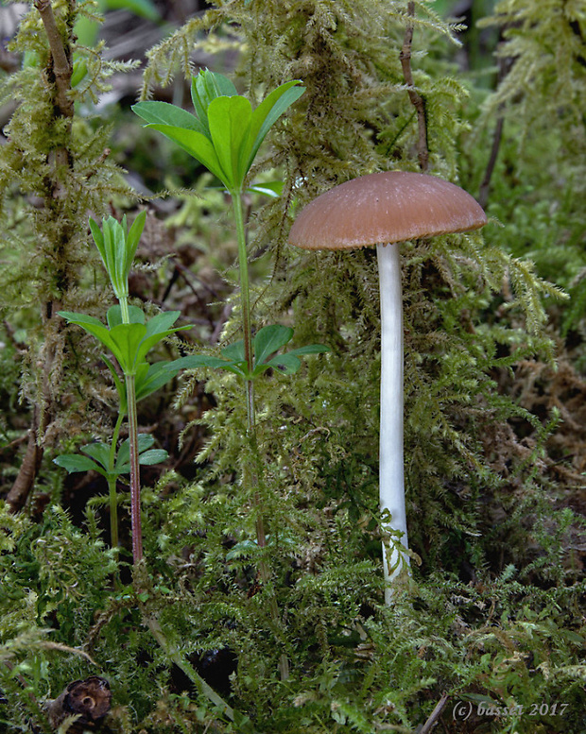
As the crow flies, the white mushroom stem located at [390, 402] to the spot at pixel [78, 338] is 84 millimetres.
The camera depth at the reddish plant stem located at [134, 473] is 196 millimetres.
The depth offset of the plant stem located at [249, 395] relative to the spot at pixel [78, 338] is -40 millimetres.
